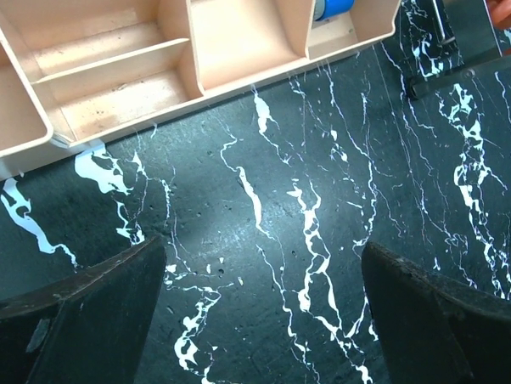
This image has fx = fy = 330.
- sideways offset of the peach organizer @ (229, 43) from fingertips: 23 mm left.
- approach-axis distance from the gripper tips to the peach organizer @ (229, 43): 145 mm.
